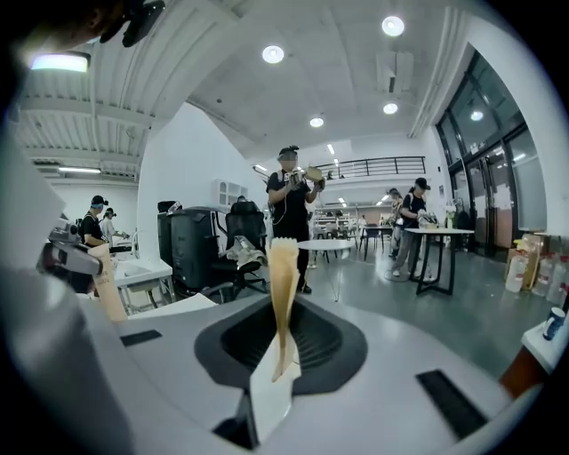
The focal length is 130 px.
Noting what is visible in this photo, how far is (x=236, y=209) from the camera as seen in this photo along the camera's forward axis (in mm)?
1722

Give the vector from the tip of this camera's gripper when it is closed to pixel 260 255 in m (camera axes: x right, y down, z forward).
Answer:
(-0.255, 0.234, 1.259)

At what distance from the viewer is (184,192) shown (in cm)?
220.4

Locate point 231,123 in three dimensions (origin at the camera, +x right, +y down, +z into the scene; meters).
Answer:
(-2.717, -5.187, 5.437)

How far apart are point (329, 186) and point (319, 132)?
263.2 cm

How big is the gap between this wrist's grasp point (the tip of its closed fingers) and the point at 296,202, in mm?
1252

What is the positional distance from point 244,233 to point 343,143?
6.997m

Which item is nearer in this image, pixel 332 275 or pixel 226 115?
pixel 332 275

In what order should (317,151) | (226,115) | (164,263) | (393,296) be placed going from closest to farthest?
(164,263) → (393,296) → (226,115) → (317,151)

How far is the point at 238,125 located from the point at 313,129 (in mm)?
3722

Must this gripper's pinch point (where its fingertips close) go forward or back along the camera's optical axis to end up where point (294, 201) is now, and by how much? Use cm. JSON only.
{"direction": "forward", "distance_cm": 120.3}

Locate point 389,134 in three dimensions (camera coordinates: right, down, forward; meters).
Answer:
(4.537, -4.093, 4.295)

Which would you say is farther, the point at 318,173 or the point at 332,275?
the point at 332,275

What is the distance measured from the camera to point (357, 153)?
17.237 feet

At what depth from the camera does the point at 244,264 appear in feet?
4.185

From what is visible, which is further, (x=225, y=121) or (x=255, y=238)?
(x=225, y=121)

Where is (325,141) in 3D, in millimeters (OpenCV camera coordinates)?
(1984, -4323, 5911)

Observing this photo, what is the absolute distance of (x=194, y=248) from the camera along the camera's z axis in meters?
1.292

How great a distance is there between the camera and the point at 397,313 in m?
0.927

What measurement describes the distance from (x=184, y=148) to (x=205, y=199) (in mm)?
1157

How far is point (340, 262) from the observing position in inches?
104.66

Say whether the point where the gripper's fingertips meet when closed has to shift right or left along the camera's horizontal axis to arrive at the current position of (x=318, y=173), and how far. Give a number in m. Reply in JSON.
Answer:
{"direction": "right", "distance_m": 0.297}

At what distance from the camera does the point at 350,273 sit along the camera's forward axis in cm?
208.2

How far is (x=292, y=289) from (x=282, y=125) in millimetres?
7279

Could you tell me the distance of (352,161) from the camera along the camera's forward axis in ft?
17.340

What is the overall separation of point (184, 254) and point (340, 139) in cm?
727.2

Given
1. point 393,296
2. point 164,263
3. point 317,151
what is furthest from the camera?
point 317,151
